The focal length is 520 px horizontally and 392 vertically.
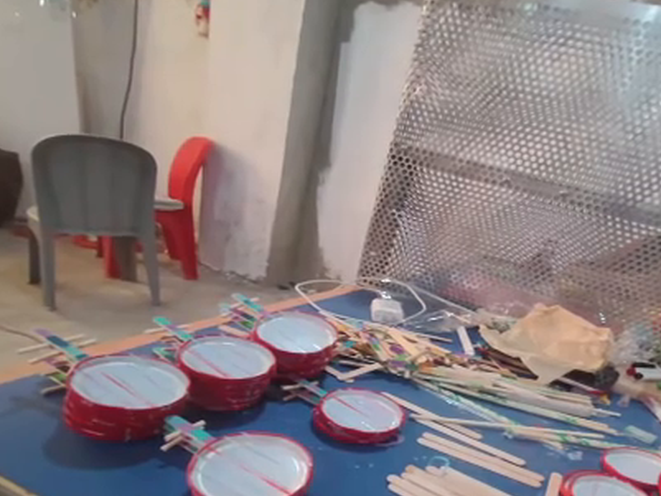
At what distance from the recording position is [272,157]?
8.617ft

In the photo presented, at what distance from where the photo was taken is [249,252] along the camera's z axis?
2974mm

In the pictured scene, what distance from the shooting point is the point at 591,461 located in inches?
14.98

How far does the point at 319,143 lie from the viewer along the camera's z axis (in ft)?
9.082

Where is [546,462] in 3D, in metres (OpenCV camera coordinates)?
(0.179, 0.233, 0.376)

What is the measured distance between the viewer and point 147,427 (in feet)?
1.180

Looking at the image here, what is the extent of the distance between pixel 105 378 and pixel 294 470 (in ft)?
0.520

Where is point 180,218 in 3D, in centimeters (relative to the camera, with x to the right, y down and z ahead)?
(-66.0, -14.5, 274.8)

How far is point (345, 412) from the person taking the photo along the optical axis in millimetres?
398

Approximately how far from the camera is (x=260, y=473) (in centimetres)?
29.9

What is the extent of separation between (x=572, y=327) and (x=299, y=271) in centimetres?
237.4

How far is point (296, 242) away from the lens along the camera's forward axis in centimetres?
285.6

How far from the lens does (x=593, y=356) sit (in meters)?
0.544

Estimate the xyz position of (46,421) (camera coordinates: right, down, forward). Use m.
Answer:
(-0.198, 0.161, 0.384)

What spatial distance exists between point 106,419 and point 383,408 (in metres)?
0.199

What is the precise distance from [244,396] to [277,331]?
0.293 feet
